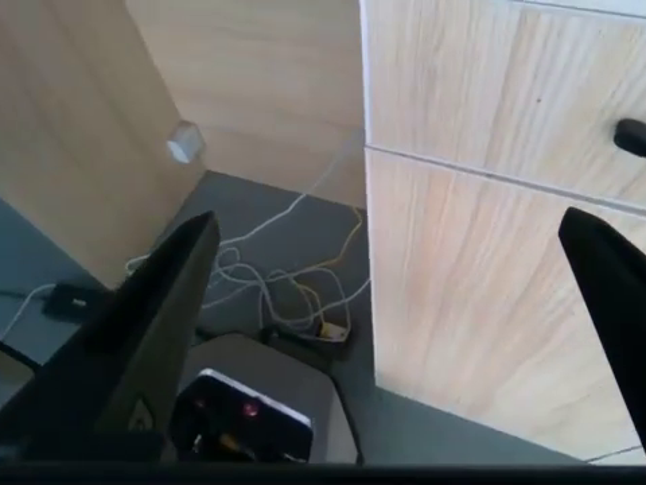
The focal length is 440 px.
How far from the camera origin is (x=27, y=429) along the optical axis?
0.07 metres

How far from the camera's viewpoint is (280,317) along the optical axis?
1.18 m

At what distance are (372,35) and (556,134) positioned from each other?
0.14 metres

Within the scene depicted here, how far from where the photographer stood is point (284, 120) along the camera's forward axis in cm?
111.5

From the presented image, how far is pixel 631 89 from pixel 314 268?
3.356ft

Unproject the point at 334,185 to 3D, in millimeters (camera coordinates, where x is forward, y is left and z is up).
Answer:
(1263, -33, 162)

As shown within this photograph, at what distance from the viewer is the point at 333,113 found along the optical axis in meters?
1.03

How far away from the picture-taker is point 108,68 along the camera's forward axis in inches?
40.19

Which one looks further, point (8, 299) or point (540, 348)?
point (8, 299)

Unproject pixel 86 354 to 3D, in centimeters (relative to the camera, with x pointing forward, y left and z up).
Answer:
(7.7, 4.0, -1.9)

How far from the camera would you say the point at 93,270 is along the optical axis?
1159mm

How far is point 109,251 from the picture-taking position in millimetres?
1186

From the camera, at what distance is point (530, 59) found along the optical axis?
236mm

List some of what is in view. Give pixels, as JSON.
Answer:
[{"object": "drawer fronts", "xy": [578, 201]}]

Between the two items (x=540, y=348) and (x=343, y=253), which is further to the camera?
(x=343, y=253)

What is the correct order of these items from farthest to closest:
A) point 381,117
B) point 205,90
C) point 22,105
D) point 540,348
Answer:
point 205,90
point 22,105
point 540,348
point 381,117

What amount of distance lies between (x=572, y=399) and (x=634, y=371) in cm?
68.3

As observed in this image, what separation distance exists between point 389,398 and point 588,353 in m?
0.59
